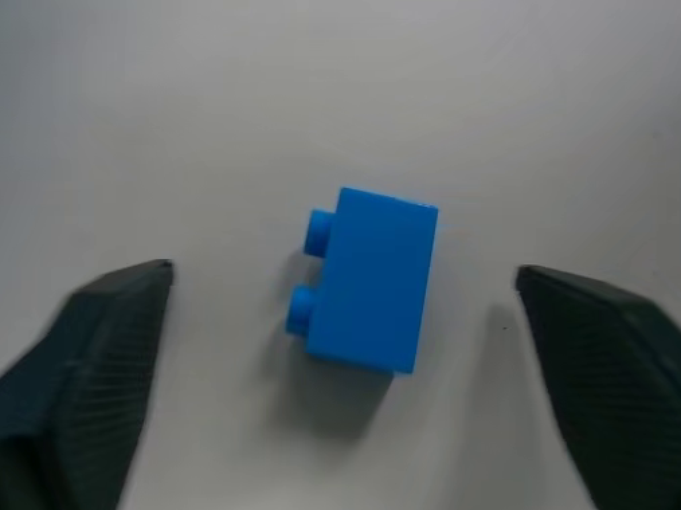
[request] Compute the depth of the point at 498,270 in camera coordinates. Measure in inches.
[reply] 4.5 inches
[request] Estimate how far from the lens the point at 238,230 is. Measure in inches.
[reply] 4.5 inches
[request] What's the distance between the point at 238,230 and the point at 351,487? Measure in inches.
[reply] 2.3 inches
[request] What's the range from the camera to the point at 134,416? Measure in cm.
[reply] 7.9 centimeters
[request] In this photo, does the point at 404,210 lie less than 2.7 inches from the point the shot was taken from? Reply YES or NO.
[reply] NO
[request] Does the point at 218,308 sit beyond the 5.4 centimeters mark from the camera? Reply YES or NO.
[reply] YES
